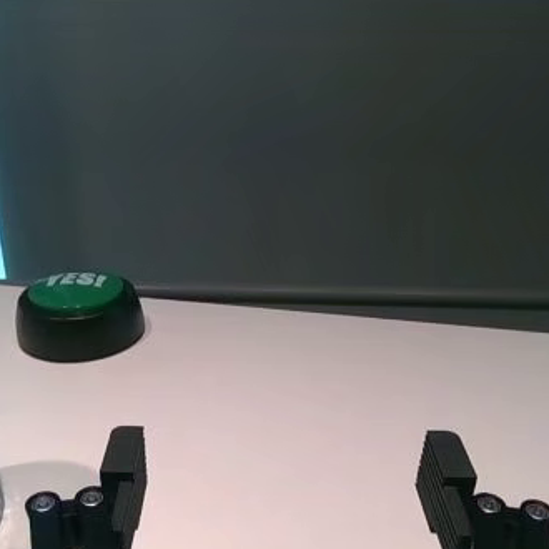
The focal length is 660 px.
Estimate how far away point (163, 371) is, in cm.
41.6
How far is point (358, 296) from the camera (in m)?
0.809
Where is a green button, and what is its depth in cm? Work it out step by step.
Location: (75, 293)
Endpoints: (29, 293), (120, 293)
Size in the image = 120 − 29 = 91 px
Real size ≈ 6.1 cm
Depth = focal length × real size / size in the image = 660 × 6.1 / 91 = 44.2 cm
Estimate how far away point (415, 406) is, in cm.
38.2
